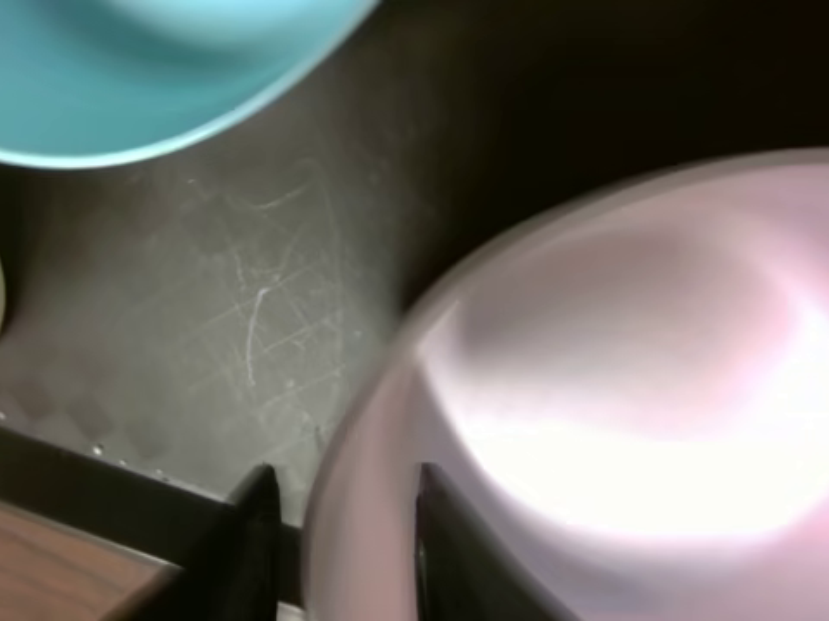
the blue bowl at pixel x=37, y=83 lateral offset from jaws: 5.3 centimeters left
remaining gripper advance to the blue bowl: 3.3 centimeters
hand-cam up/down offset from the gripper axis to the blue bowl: 6.6 centimeters up
